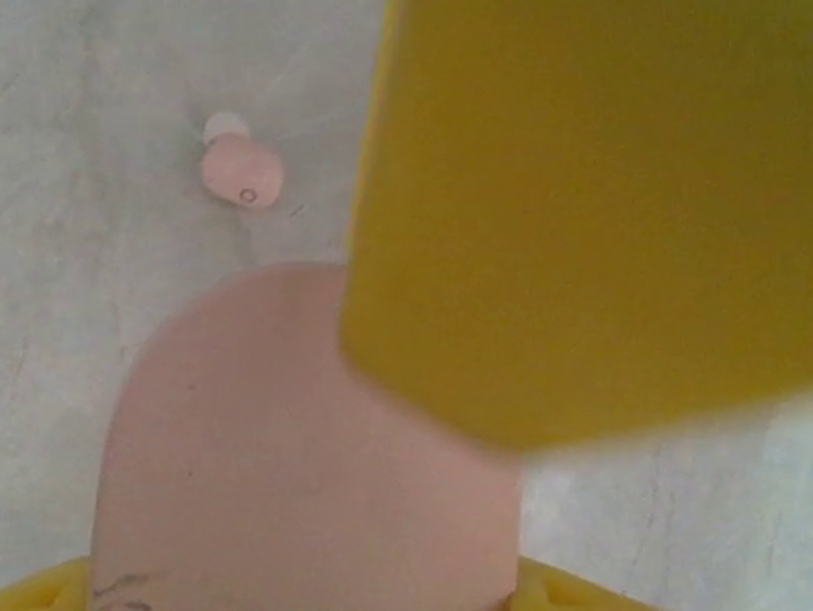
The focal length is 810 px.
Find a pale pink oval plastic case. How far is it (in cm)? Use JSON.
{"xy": [304, 550], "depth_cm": 7.0}
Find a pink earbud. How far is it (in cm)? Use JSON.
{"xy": [240, 169], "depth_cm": 20.4}
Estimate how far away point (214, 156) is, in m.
0.205
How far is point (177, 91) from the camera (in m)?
0.218
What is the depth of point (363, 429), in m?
0.071
